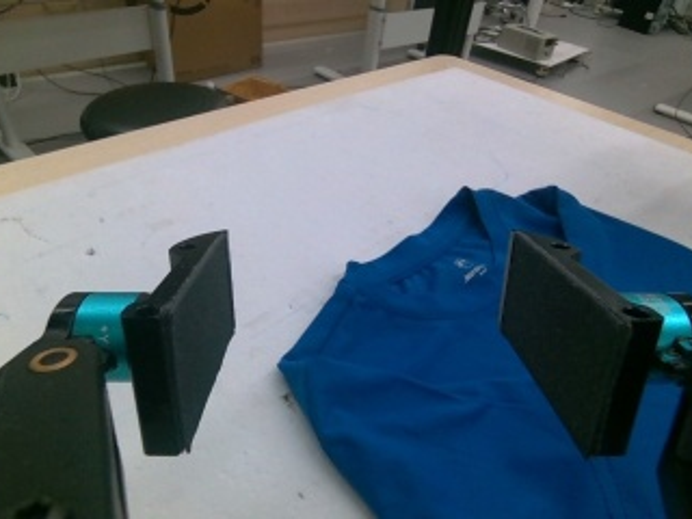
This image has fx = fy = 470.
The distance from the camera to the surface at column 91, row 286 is 25 centimetres.
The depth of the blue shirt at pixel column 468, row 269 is 29 centimetres.
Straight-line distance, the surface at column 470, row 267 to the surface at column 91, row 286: 22 centimetres.
